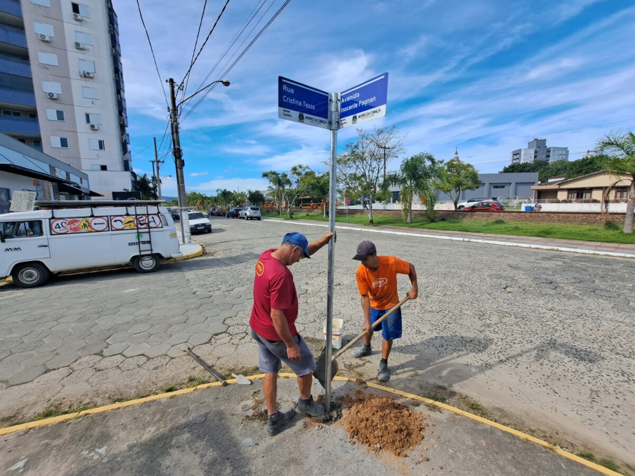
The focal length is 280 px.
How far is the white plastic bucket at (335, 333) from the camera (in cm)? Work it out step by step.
Edge pixels: (334, 318), (333, 348)
True size ~ 38.9 cm
Apparent size = sqrt((334 - 333)**2 + (348 - 318)**2) = 30 px
Distance = focal length * true size / apparent size = 280 * 38.9 / 30 = 363.1 cm
